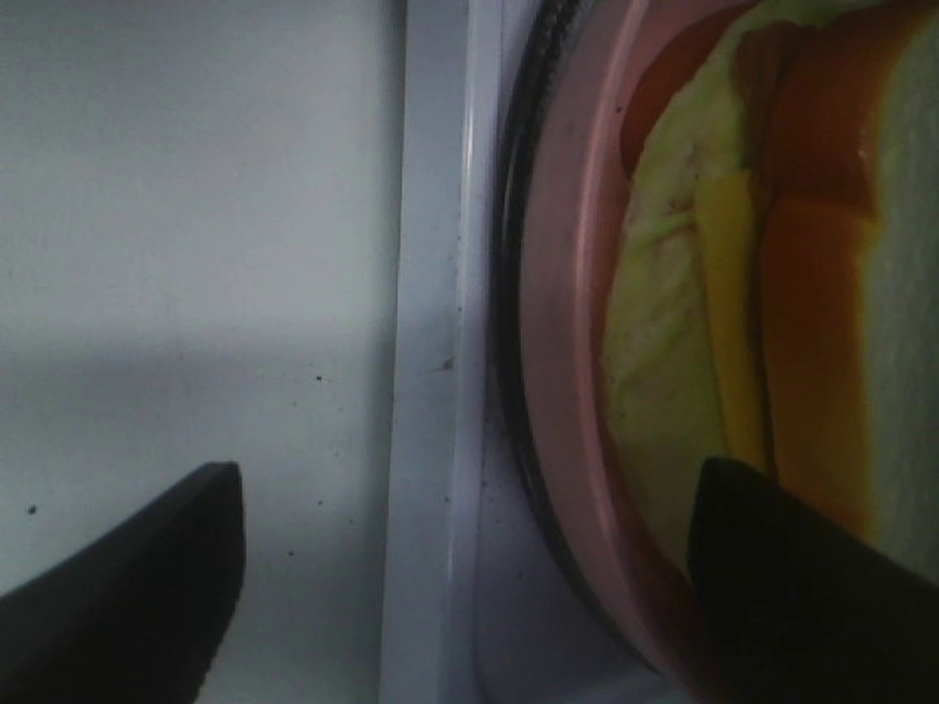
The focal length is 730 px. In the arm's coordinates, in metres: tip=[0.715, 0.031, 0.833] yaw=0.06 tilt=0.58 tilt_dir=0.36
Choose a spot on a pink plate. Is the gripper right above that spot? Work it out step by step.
Pink plate: at (578, 179)
Going straight down, the gripper lands at: (298, 394)
Offset right in the picture: about 0.024 m
Offset up in the picture: about 0.054 m
Picture right, in the arm's axes = (cos(yaw), sin(yaw)) = (cos(0.06), sin(0.06)) = (0.998, 0.060)
Picture up, in the arm's axes = (-sin(yaw), cos(yaw)) = (-0.060, 0.998)
Move = offset right * picture right + offset up * picture up = 0.024 * (0.998, 0.060) + 0.054 * (-0.060, 0.998) = (0.021, 0.055) m
Goal = tip + move = (0.715, 0.031) + (0.021, 0.055) = (0.736, 0.086) m
Length of the move = sqrt(0.021^2 + 0.055^2) = 0.059 m
Lined up (within 0.02 m)? 0.059 >= 0.02, so no
